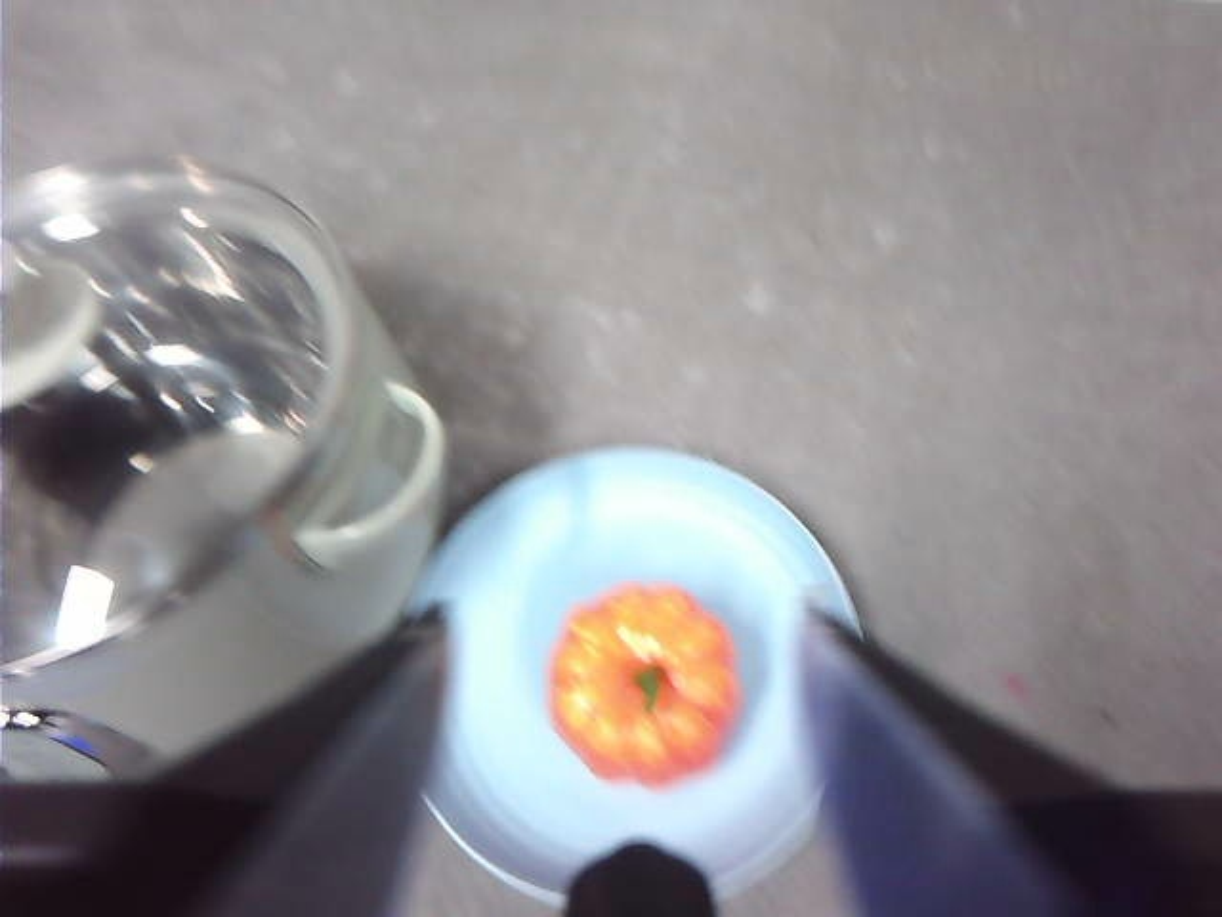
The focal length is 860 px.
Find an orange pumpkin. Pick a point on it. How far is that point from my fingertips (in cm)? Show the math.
Where the fingertips would meet: pixel (625, 622), depth ≈ 13.4 cm
Orange pumpkin: pixel (642, 663), depth ≈ 33.4 cm
Forward = object depth - fingertip depth = 33.4 - 13.4 = 20.0 cm
Right of the fingertips ≈ 0.6 cm
Down from the fingertips ≈ 5.5 cm
Total distance = sqrt(forward^2 + right^2 + down^2) = sqrt(20.0^2 + 0.6^2 + 5.5^2) = 20.8 cm
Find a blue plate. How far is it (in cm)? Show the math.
Location: (587, 524)
Edge pixels: (628, 449), (646, 838)
Span in pixels = sqrt((646 - 628)^2 + (838 - 449)^2) = 389 px
True span ≈ 17.5 cm
Depth = focal length * true span / span in pixels = 860 * 17.5 / 389 = 38.7 cm
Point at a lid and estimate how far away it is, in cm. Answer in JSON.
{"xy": [176, 323], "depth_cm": 42.1}
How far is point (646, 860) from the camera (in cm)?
34.5
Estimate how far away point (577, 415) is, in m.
0.469
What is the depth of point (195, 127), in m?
0.636
